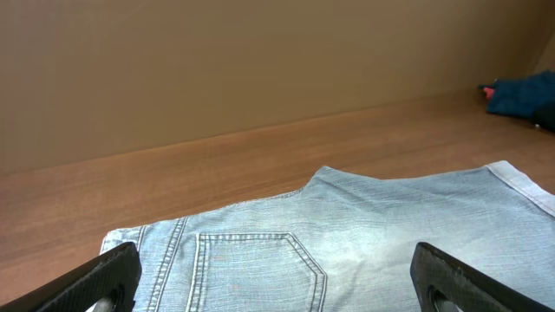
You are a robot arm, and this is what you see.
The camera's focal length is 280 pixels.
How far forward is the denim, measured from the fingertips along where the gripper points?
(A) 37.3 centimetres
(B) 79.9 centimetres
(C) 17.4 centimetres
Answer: C
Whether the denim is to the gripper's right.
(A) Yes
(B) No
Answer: A
